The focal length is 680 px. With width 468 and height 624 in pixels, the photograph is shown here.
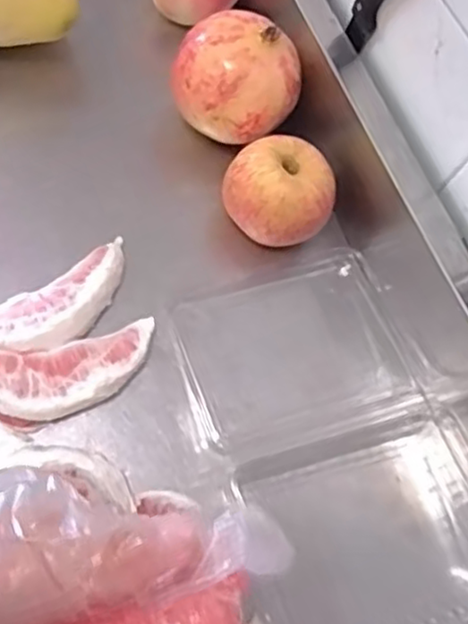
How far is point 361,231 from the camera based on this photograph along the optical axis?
0.60 meters

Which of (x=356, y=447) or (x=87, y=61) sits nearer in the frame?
(x=356, y=447)

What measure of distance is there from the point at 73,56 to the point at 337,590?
0.48 meters

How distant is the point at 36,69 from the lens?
583 mm

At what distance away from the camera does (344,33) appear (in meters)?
0.55

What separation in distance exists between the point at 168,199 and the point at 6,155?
147 millimetres

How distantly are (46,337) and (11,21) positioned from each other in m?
0.27

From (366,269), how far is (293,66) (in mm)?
172

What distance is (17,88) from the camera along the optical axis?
1.890ft

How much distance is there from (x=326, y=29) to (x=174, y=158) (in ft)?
0.55

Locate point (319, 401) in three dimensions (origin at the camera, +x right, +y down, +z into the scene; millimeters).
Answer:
(59, 61, 525)

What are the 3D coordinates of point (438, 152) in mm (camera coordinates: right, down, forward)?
(145, -118, 505)

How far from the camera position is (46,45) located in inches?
22.85

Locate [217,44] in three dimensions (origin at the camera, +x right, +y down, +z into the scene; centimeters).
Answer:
(-1.2, -21.0, 51.0)

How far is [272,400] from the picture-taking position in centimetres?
52.1

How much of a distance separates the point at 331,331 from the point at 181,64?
0.24m

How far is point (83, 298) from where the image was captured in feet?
1.60

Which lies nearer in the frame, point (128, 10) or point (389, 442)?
point (389, 442)

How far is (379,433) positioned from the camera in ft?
1.72

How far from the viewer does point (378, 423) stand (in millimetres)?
526
